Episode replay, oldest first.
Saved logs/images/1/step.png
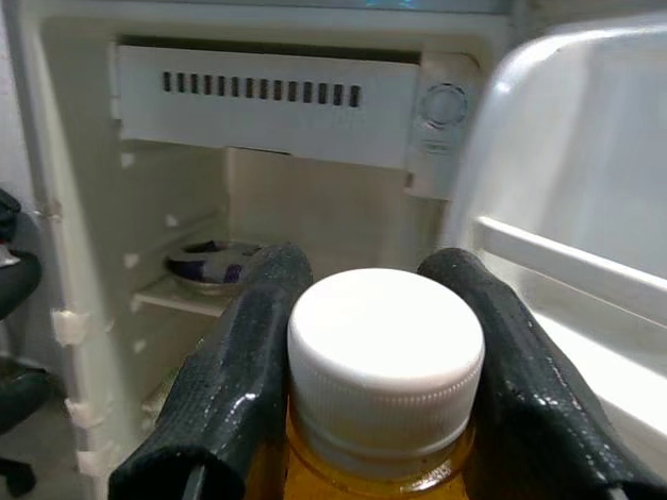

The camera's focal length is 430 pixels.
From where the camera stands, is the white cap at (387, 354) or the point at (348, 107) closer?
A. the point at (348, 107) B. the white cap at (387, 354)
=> B
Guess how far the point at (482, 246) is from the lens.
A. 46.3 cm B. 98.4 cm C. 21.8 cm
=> C
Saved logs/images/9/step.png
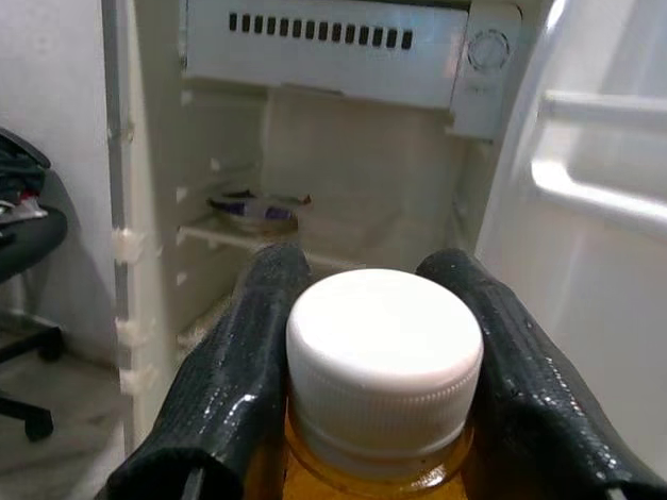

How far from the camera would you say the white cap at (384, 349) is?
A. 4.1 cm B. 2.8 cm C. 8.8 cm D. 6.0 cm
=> D
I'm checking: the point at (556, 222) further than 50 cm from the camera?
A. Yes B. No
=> B
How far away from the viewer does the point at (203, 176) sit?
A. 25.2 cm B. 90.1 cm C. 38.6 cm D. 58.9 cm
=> D
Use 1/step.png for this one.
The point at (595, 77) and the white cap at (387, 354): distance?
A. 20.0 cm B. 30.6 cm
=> A
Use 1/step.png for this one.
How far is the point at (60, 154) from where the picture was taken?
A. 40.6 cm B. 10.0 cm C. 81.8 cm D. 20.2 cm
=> A
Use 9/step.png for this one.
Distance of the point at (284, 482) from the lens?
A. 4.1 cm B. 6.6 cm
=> B
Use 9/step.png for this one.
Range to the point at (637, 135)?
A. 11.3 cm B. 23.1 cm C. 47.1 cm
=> B
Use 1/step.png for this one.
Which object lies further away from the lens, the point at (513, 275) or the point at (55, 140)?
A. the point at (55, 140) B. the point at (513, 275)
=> A
